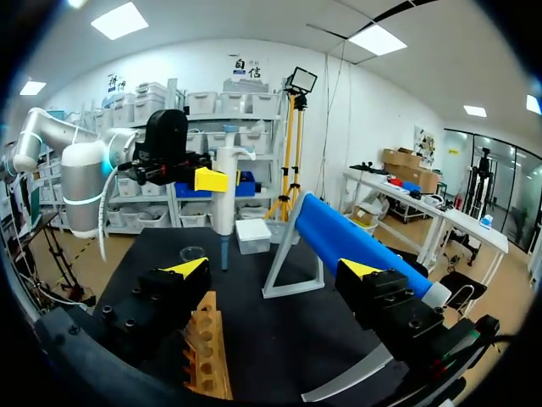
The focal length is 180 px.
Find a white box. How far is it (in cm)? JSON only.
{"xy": [253, 235], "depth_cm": 56.2}
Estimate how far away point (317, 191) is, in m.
2.707
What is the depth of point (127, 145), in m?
0.207
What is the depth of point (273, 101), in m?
1.635
